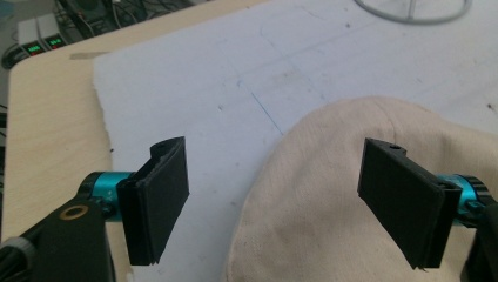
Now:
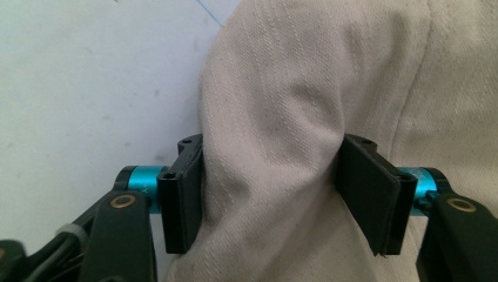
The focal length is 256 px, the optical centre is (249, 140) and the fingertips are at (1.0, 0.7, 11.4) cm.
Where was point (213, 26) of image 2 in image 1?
[276, 132]
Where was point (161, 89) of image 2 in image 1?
[240, 163]
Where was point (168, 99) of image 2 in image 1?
[243, 169]
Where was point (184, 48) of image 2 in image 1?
[257, 142]
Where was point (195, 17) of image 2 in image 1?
[266, 125]
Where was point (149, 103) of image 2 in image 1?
[231, 170]
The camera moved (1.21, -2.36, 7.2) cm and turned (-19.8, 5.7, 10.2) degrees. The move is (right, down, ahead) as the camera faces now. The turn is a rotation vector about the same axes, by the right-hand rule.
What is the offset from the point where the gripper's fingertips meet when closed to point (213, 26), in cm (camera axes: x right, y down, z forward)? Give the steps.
Match in image 1: (276, 132)
Lens distortion: small
Corrected for the turn = (276, 132) rotated by (19.8, -5.7, -10.2) degrees = (241, 37)
Shift in x = 241 - 213 = 28 px
Pixels from centre = 241 - 249 = -8 px
Depth = (focal length * move right - pixels from centre * move ahead) / shift = (256 * 1.21 - (-8) * 7.2) / 28 = (309.76 - (-57.6)) / 28 = 367.36 / 28 = 13.1 cm
Right of the camera = (x - centre x) * depth / focal length = (213 - 249) * 13.1 / 256 = -1.8 cm
Down from the camera = (y - centre y) * depth / focal length = (26 - 140) * 13.1 / 256 = -5.8 cm
Offset = (right, down, depth) - fingertips = (-1.8, -5.8, 13.1) - (1.0, 0.7, 11.4) = (-2.8, -6.5, 1.7) cm
Between the fingers? no
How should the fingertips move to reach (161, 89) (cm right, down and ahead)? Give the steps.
Match in image 1: (240, 163)
Lens distortion: small
Corrected for the turn = (240, 163) rotated by (19.8, -5.7, -10.2) degrees = (210, 77)
Shift in x = 210 - 161 = 49 px
Pixels from centre = 210 - 249 = -39 px
Depth = (focal length * move right - pixels from centre * move ahead) / shift = (256 * 1.21 - (-39) * 7.2) / 49 = (309.76 - (-280.8)) / 49 = 590.56 / 49 = 12.1 cm
Right of the camera = (x - centre x) * depth / focal length = (161 - 249) * 12.1 / 256 = -4.2 cm
Down from the camera = (y - centre y) * depth / focal length = (89 - 140) * 12.1 / 256 = -2.4 cm
Offset = (right, down, depth) - fingertips = (-4.2, -2.4, 12.1) - (1.0, 0.7, 11.4) = (-5.2, -3.1, 0.7) cm
Between the fingers? no
